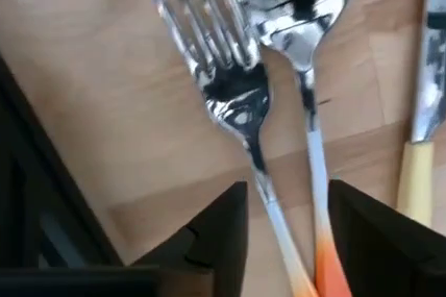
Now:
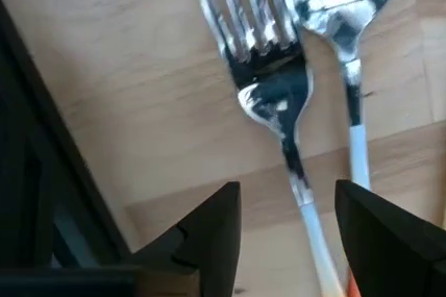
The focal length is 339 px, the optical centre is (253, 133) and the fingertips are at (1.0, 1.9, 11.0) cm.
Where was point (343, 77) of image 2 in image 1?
[300, 88]
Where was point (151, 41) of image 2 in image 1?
[125, 58]
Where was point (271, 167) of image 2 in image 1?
[239, 168]
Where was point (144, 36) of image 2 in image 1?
[118, 54]
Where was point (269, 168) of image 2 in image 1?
[237, 169]
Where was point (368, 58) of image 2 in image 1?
[323, 69]
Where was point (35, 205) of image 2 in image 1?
[23, 212]
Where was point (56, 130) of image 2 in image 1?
[39, 142]
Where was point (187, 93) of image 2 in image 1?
[161, 104]
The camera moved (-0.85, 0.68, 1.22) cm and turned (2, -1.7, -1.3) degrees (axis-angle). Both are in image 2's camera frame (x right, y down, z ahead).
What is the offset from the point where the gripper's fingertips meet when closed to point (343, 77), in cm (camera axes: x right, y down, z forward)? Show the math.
Same point in image 1: (300, 88)
Lens distortion: small
Without the rotation = (300, 88) rotated by (-2, 1.7, 1.3) degrees = (311, 101)
Shift in x = 311 − 343 = -32 px
Pixels from centre = 311 − 253 = 58 px
Depth = (focal length × move right − pixels from centre × move ahead) ÷ shift = (339 × (-0.85) − 58 × 1.22) ÷ (-32) = (-288.15 − 70.76) ÷ (-32) = -358.91 ÷ (-32) = 11.2 cm
Right of the camera = (x − centre x) × depth ÷ focal length = (343 − 253) × 11.2 ÷ 339 = 3.0 cm
Down from the camera = (y − centre y) × depth ÷ focal length = (77 − 133) × 11.2 ÷ 339 = -1.9 cm
From the fingertips = (right, down, depth) − fingertips = (3.0, -1.9, 11.2) − (1.0, 1.9, 11.0) = (2.0, -3.8, 0.2) cm
Between the fingers? no
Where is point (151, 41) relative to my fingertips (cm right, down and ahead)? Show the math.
Same point in image 1: (125, 58)
Lens distortion: small
Without the rotation = (125, 58) rotated by (-2, 1.7, 1.3) degrees = (139, 68)
Shift in y = 68 − 41 = 27 px
Pixels from centre = 68 − 133 = -65 px
Depth = (focal length × move down − pixels from centre × move ahead) ÷ shift = (339 × 0.68 − (-65) × 1.22) ÷ 27 = (230.52 − (-79.3)) ÷ 27 = 309.82 ÷ 27 = 11.5 cm
Right of the camera = (x − centre x) × depth ÷ focal length = (151 − 253) × 11.5 ÷ 339 = -3.5 cm
Down from the camera = (y − centre y) × depth ÷ focal length = (41 − 133) × 11.5 ÷ 339 = -3.1 cm
From the fingertips = (right, down, depth) − fingertips = (-3.5, -3.1, 11.5) − (1.0, 1.9, 11.0) = (-4.5, -5.0, 0.5) cm
Between the fingers? no
